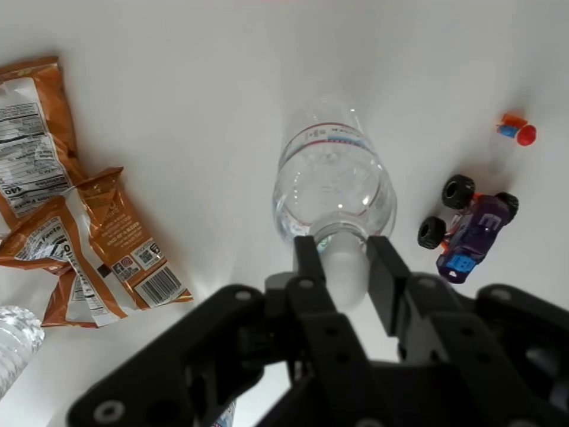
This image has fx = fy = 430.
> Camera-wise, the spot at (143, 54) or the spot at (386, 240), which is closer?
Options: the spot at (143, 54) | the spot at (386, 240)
the spot at (386, 240)
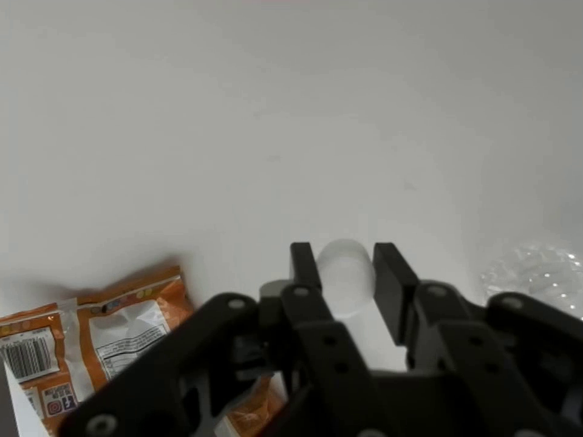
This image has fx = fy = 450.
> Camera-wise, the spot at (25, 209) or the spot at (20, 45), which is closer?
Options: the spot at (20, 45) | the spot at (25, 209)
the spot at (20, 45)
